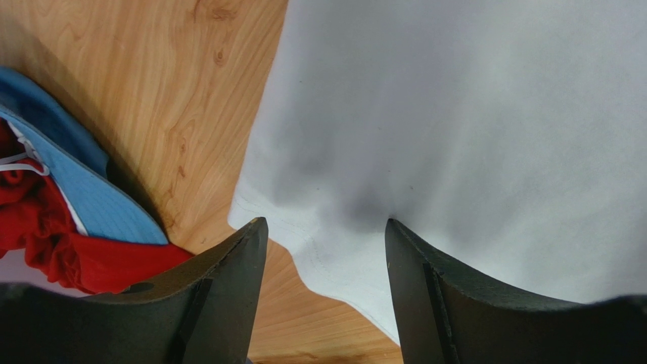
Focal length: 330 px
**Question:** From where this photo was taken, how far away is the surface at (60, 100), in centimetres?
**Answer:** I'd estimate 24.4 centimetres.

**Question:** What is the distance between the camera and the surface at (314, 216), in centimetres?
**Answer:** I'd say 18.1 centimetres.

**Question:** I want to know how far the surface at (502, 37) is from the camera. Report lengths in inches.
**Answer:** The depth is 4.0 inches.

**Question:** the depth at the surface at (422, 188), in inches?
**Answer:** Depth: 5.7 inches.

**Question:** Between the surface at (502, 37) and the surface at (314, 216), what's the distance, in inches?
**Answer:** Somewhere around 4.7 inches.

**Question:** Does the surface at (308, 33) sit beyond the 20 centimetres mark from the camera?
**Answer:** No

